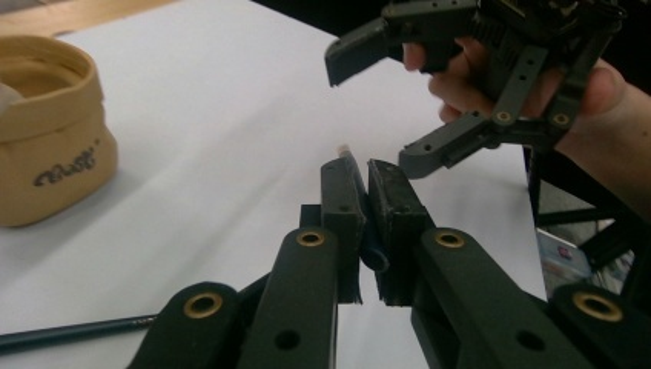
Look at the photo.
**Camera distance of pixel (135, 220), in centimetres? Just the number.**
21.2

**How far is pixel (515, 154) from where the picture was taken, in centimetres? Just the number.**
39.5

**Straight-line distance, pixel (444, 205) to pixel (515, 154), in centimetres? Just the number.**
16.0

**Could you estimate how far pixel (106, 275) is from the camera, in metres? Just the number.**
0.184

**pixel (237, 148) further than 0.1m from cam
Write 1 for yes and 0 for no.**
1

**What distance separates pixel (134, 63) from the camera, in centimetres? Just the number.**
32.9

